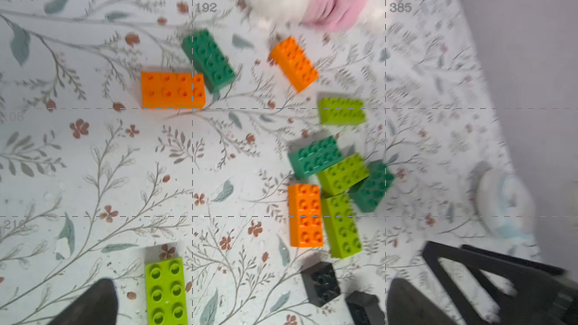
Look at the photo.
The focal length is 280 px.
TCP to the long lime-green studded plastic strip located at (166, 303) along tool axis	9.0 centimeters.
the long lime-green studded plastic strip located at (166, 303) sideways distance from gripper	Left by 7.5 centimeters.
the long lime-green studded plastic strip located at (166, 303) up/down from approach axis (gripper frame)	Down by 14.1 centimeters.
